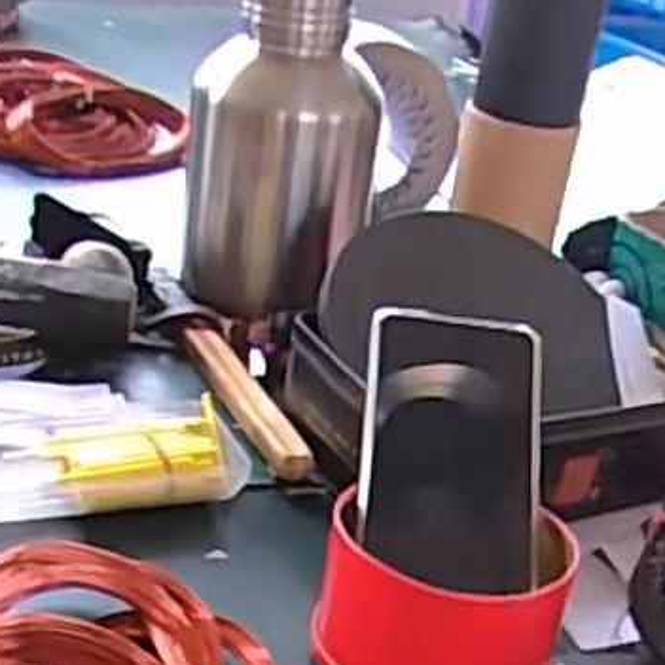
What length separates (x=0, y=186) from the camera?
1.034 metres

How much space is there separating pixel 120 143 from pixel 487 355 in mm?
882

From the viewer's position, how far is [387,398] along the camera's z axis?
6.172ft

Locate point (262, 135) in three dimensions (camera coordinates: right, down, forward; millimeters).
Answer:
(-44, -118, 748)

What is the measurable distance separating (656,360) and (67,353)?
13.86 inches

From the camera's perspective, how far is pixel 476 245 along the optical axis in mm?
748

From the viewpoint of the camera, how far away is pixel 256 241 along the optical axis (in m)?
0.807

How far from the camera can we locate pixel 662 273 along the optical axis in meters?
0.845

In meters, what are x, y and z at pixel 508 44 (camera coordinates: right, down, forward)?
(0.130, -0.212, 0.935)

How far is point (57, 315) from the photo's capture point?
0.700 meters

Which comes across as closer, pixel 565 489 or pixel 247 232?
pixel 565 489

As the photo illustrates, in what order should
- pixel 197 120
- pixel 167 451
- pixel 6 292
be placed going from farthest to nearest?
pixel 197 120, pixel 6 292, pixel 167 451

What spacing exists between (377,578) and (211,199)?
41.7cm

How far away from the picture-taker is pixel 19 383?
66.8 cm

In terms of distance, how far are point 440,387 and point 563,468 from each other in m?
1.299

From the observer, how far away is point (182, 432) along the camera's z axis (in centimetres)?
61.1

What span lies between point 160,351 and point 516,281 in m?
0.227

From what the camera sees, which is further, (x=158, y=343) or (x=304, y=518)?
(x=158, y=343)

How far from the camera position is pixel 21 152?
1.057m

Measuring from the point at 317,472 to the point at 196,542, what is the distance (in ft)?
0.283

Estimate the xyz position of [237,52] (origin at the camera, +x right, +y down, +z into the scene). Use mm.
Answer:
(-60, -171, 766)

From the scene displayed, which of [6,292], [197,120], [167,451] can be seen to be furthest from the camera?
[197,120]
